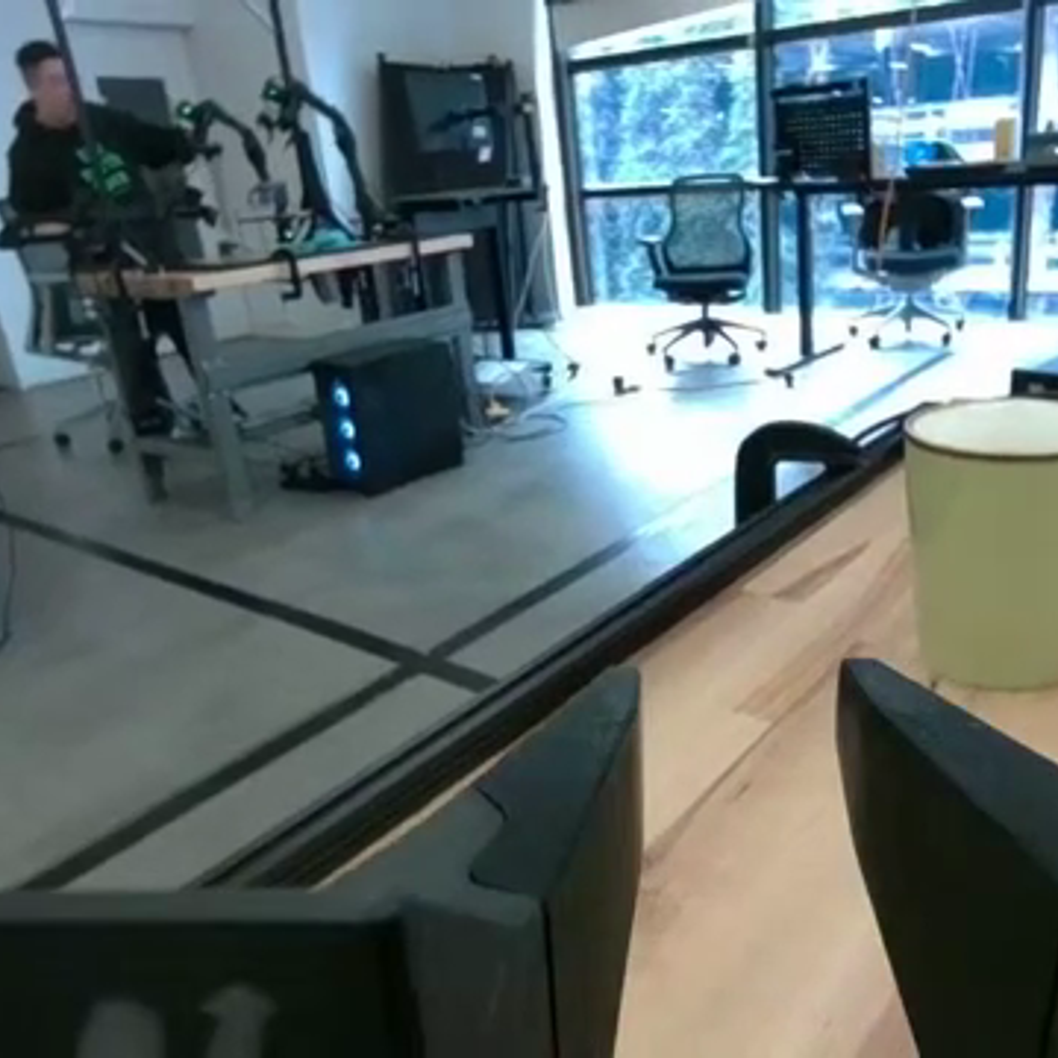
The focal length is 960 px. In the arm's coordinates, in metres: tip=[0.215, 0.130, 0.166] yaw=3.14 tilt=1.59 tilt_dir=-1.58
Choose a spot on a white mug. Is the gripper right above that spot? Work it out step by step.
White mug: at (1012, 551)
Going straight down, the gripper lands: below the image
Error right in the image ≈ 0.142 m
Error up in the image ≈ 0.288 m
Image right, in the arm's axes = (cos(yaw), sin(yaw)) = (cos(3.14), sin(3.14)) = (-1.000, 0.002)
Image up, in the arm's axes = (-sin(yaw), cos(yaw)) = (-0.002, -1.000)
Move = error right * image right + error up * image up = 0.142 * (-1.000, 0.002) + 0.288 * (-0.002, -1.000) = (-0.143, -0.288) m
New position = tip + move = (0.215, 0.130) + (-0.143, -0.288) = (0.072, -0.158) m
Distance to move = sqrt((-0.143)^2 + (-0.288)^2) = 0.322 m
Lined up (within 0.02 m)? 0.322 >= 0.02, so no
